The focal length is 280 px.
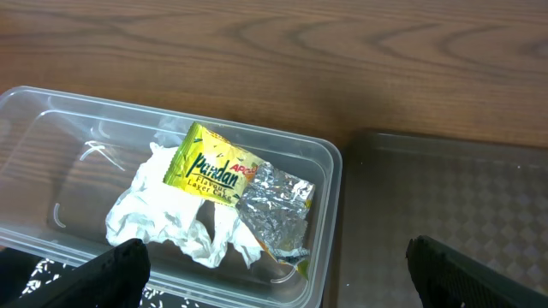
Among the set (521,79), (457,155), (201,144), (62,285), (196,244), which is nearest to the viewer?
(62,285)

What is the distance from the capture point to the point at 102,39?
1.370 ft

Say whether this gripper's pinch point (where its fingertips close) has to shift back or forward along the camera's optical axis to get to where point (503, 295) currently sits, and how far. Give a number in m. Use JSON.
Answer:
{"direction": "back", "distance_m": 0.037}

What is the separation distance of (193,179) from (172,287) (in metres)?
0.12

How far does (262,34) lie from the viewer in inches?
15.75

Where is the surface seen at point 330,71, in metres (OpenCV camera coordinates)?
(0.071, -0.110, 0.367)

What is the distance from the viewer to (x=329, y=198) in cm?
21.1

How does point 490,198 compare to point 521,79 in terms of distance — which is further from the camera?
point 521,79

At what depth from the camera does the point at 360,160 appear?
1.028ft

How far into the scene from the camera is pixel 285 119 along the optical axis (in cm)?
34.3

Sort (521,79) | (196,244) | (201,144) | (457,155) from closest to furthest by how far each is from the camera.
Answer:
(201,144) → (196,244) → (457,155) → (521,79)

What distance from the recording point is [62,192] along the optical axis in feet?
1.07

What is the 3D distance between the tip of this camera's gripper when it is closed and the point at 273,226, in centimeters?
13.5

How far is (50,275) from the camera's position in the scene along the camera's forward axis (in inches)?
11.15

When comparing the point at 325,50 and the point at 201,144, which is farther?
the point at 325,50

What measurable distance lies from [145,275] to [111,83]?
36.9 centimetres

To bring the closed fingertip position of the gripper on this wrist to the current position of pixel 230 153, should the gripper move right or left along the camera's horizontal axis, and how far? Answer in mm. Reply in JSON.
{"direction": "left", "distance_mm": 39}

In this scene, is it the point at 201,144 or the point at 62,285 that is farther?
the point at 201,144

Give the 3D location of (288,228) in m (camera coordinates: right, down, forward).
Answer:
(0.010, 0.061, 0.230)

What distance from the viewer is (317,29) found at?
398 millimetres

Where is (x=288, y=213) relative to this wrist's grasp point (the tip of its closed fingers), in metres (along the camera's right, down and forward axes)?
(0.011, 0.017, 0.142)

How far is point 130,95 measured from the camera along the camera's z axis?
1.220 ft

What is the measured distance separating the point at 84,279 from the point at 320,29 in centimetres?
40.7

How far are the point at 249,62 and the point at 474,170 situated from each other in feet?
0.99

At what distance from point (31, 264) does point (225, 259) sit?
204 mm

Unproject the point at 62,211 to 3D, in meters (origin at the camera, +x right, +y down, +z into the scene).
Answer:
(-0.245, 0.066, 0.316)

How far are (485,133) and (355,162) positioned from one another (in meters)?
0.16
